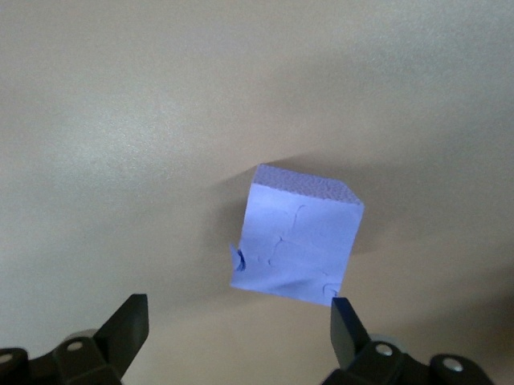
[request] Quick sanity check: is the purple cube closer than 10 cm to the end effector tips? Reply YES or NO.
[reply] YES
